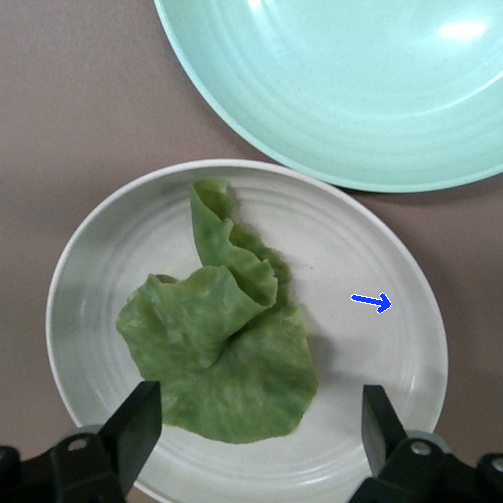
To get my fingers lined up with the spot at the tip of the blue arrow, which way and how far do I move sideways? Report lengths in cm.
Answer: 5.9cm right
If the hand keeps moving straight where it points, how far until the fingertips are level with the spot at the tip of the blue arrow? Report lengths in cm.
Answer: 3.5cm
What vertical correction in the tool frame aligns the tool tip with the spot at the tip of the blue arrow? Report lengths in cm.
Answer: 3.6cm up
